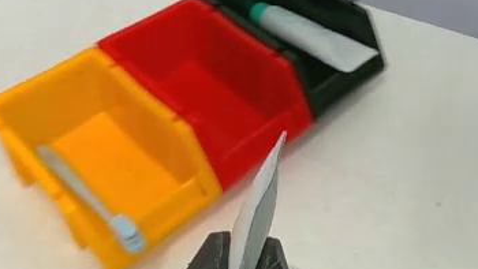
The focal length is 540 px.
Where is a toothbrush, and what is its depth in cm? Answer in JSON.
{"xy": [124, 228], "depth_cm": 40.3}
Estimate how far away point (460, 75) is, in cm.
62.8
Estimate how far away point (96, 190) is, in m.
0.496
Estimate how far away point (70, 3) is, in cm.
65.3
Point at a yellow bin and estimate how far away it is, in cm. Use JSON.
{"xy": [131, 149], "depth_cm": 52.9}
